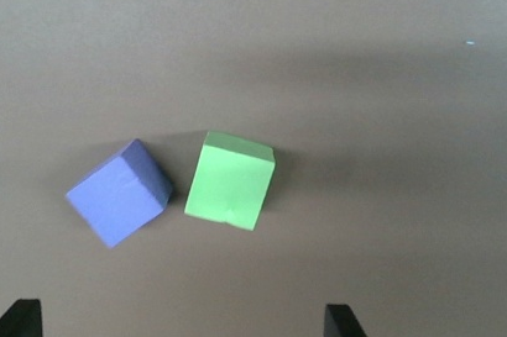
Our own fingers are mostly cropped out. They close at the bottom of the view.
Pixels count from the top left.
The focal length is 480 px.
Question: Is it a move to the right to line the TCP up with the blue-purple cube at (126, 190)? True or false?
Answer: False

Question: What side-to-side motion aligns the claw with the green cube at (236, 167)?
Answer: Right: 2.8 cm

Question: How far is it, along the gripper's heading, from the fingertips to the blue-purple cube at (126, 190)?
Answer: 22.9 cm

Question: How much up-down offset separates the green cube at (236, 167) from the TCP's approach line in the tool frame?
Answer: Up: 2.7 cm

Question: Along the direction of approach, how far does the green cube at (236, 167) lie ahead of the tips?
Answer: 22.1 cm

